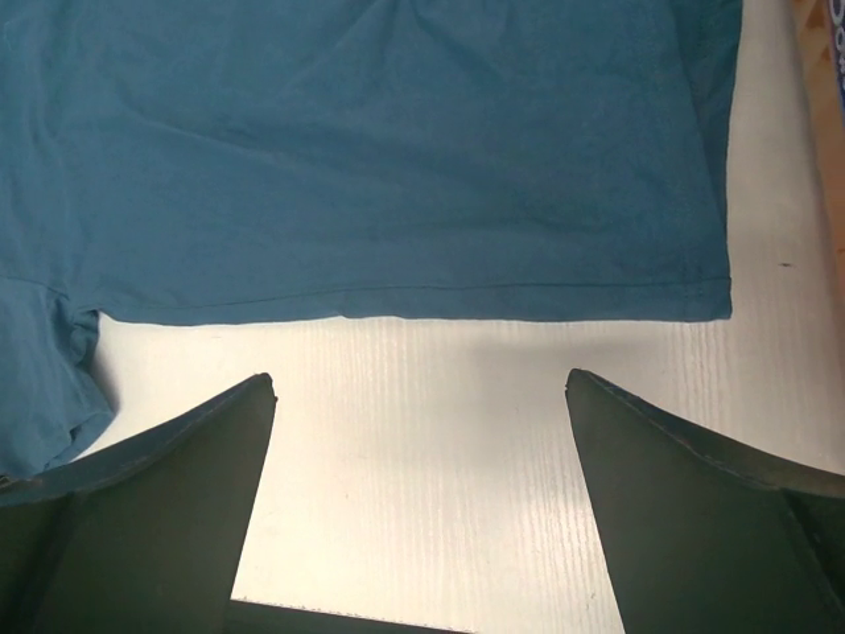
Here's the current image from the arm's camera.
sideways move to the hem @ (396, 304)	Left by 0.014 m
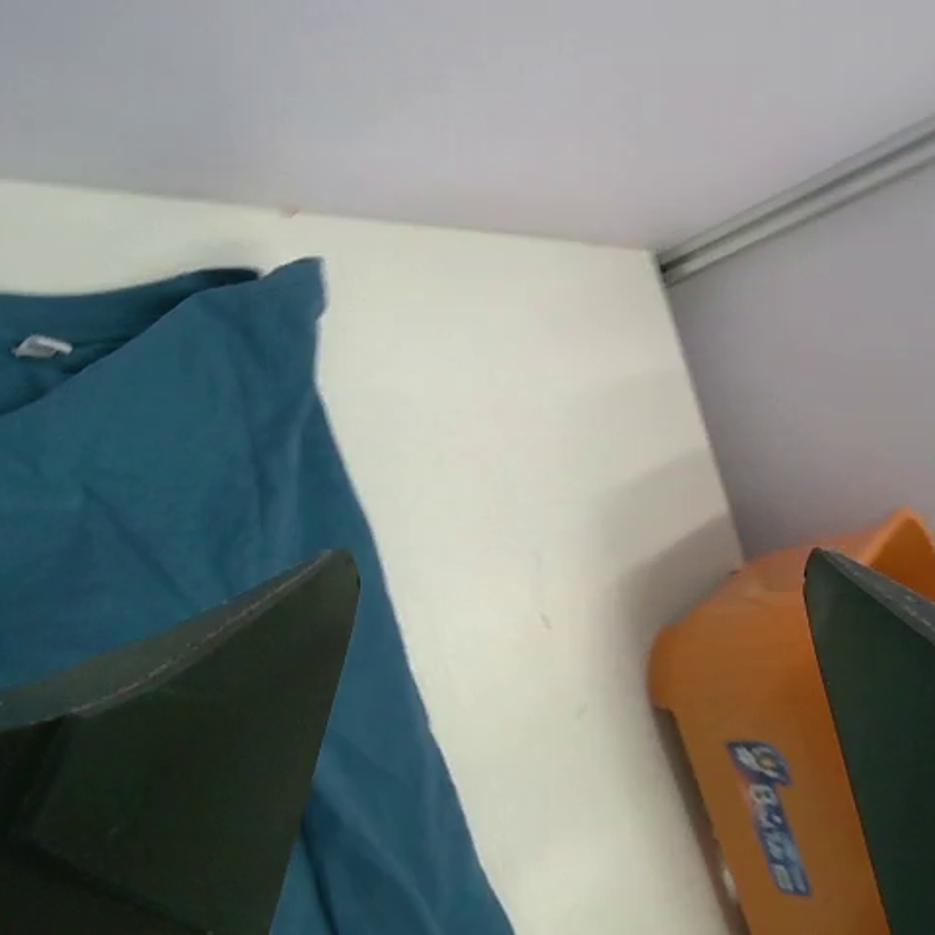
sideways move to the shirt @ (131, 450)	Left by 0.190 m
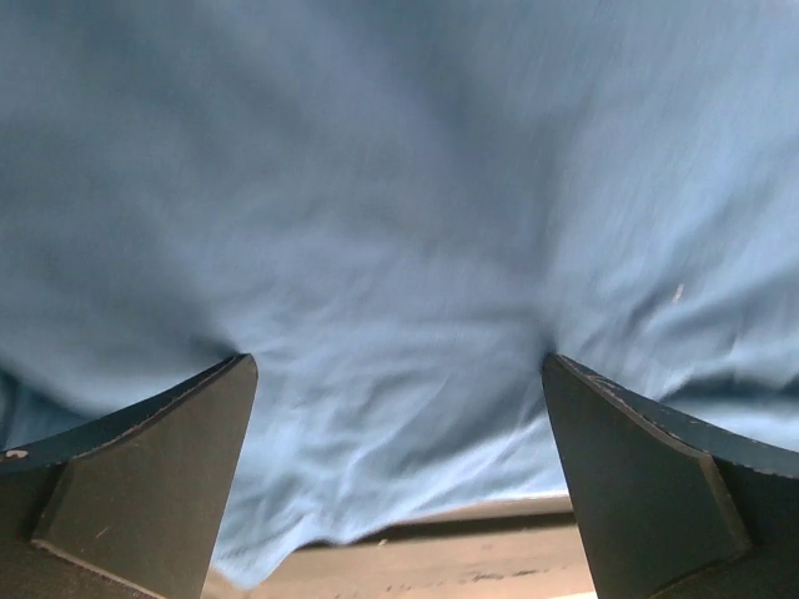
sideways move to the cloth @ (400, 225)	Right by 0.004 m
